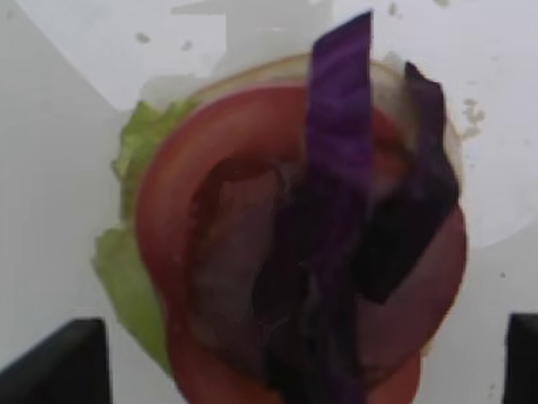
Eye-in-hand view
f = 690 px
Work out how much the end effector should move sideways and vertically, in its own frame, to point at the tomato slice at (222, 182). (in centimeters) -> 1.8 to the left, then 2.2 up
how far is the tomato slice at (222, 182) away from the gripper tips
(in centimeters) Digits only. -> 4.4
